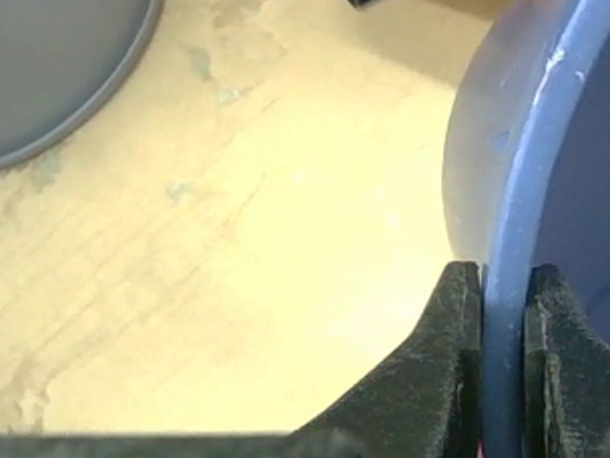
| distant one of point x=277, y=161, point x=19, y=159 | Point x=19, y=159. |
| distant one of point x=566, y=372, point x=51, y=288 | Point x=51, y=288. |
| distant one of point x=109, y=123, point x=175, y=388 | Point x=109, y=123. |
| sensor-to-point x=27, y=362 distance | 58.5 centimetres. |
